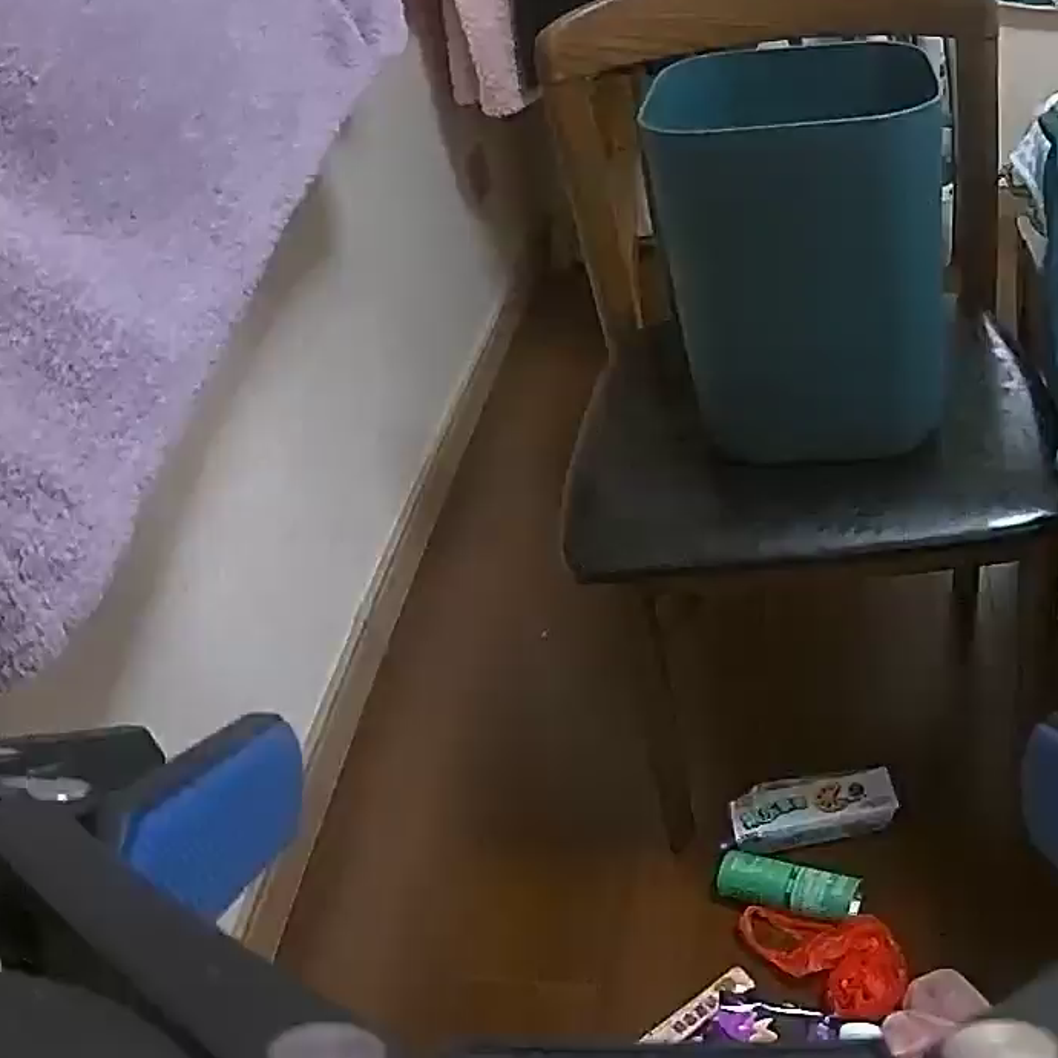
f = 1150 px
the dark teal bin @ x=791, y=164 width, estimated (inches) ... 7.9
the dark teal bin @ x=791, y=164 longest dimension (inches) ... 13.4
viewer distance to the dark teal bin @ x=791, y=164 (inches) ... 29.3
